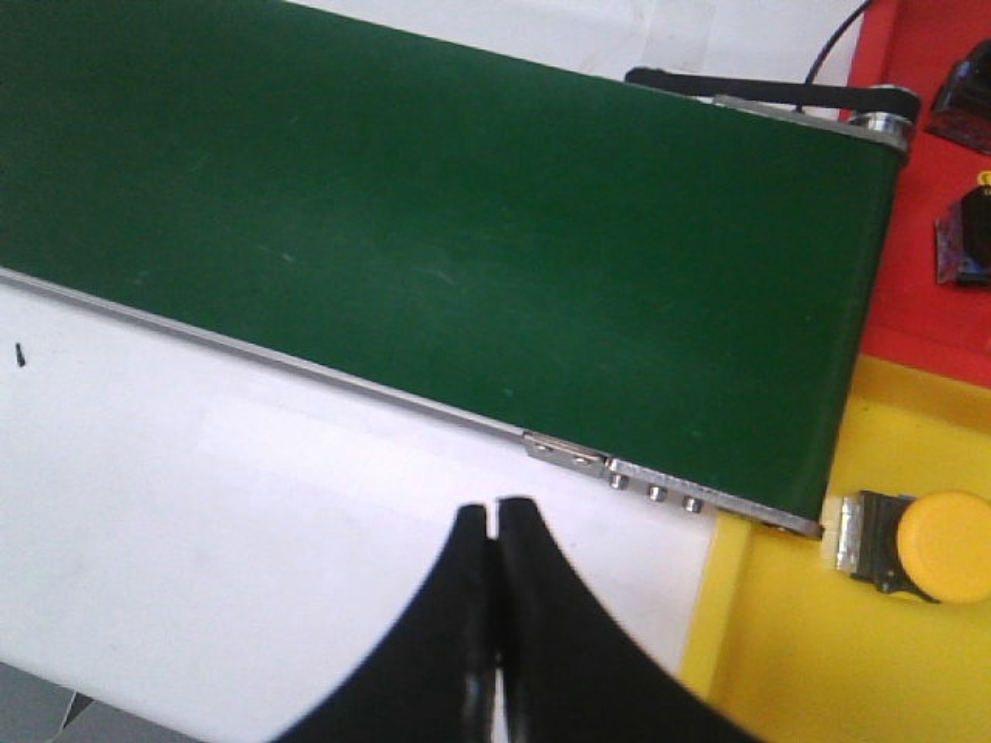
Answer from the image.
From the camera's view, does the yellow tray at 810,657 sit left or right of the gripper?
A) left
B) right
B
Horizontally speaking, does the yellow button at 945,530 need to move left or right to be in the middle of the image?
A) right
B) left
B
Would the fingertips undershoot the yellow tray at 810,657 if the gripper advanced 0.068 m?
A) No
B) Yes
B
